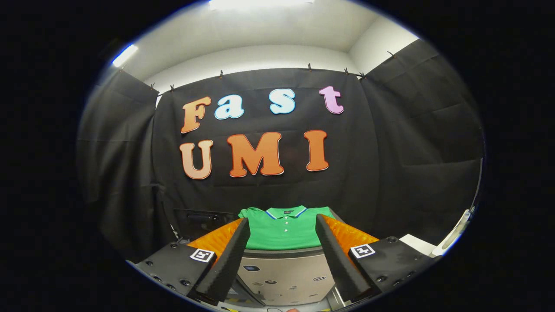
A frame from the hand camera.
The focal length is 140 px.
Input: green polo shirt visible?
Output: yes
